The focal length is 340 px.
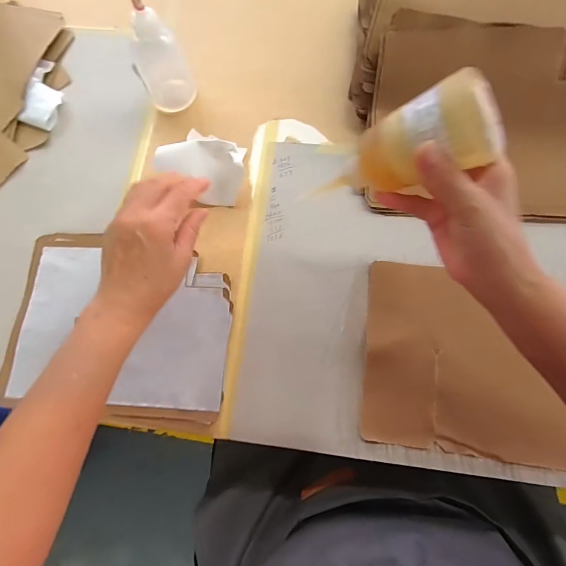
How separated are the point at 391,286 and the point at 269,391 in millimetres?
176

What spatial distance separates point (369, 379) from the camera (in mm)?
361

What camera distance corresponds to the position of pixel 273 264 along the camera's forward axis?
1.305 ft

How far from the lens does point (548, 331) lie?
0.251 m

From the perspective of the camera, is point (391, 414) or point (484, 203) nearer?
point (484, 203)

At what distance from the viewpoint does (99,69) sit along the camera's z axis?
0.475m

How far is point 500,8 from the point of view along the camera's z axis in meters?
0.454

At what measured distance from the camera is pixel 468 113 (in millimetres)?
221

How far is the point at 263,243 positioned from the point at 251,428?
20.4 centimetres

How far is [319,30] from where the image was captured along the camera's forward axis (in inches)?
17.75

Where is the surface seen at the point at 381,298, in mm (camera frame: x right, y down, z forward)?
(108, 17, 381)

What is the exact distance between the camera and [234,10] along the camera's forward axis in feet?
1.537

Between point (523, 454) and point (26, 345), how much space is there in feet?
1.748

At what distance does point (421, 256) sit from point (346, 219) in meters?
0.096

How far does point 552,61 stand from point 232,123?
1.206 feet

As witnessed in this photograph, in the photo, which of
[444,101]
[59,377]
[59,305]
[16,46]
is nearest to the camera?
[444,101]

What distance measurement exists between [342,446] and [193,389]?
16.2 cm

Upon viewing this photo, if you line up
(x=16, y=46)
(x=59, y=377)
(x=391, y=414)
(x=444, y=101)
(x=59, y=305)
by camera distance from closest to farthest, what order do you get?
(x=444, y=101) → (x=59, y=377) → (x=391, y=414) → (x=59, y=305) → (x=16, y=46)

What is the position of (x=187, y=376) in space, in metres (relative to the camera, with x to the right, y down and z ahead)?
(-0.103, 0.099, 0.360)

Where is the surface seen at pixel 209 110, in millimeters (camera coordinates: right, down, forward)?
(-102, -238, 452)

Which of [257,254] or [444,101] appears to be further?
[257,254]

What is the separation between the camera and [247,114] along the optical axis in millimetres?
451
